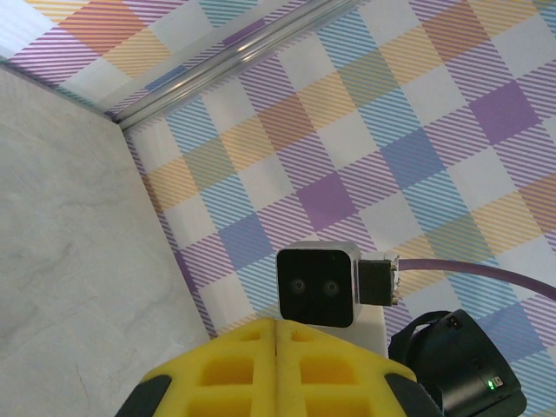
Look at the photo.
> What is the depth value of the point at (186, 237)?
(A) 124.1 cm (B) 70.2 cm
(B) 70.2 cm
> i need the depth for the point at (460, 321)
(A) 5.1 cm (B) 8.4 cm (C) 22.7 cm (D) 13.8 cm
(C) 22.7 cm
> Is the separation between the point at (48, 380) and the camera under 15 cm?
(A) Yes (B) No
(B) No
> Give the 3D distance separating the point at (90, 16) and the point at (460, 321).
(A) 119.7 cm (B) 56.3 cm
(B) 56.3 cm
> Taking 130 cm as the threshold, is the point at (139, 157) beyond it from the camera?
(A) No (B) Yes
(A) No
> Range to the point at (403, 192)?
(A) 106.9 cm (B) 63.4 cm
(B) 63.4 cm
